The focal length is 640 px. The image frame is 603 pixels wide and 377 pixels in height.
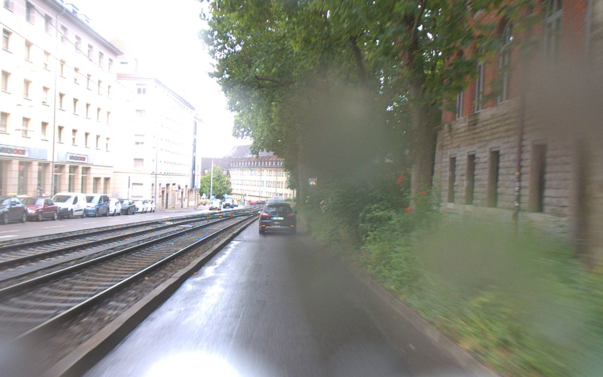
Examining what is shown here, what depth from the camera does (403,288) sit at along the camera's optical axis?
33.9ft

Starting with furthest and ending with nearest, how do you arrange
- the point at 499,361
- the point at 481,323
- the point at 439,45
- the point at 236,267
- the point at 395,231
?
the point at 236,267 > the point at 395,231 > the point at 439,45 > the point at 481,323 > the point at 499,361

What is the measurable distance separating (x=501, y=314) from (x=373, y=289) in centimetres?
548

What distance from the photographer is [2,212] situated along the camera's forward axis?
32864 millimetres

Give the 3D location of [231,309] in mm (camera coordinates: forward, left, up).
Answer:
(9306, 1018, -1684)

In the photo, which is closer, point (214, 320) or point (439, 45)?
point (214, 320)

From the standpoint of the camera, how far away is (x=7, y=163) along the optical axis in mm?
46041

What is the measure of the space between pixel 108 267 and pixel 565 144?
38.9 ft

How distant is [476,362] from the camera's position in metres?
5.94

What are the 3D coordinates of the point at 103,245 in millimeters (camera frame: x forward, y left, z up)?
(21417, 6686, -1816)

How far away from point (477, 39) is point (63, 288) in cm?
874

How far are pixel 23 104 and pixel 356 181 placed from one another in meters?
36.7

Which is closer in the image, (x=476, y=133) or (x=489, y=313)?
(x=489, y=313)

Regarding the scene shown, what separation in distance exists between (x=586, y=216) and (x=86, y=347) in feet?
45.1

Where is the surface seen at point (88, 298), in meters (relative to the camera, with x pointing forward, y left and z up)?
(10.68, 3.58, -1.77)

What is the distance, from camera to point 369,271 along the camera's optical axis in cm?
1302

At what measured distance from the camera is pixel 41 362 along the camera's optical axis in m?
6.41

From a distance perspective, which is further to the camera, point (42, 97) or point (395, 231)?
point (42, 97)

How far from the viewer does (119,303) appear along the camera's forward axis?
10.1 meters

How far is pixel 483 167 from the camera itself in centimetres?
2360

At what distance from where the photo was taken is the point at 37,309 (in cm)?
952

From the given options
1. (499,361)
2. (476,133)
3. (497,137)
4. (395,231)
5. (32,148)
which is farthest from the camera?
(32,148)

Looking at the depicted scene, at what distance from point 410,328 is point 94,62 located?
62485mm
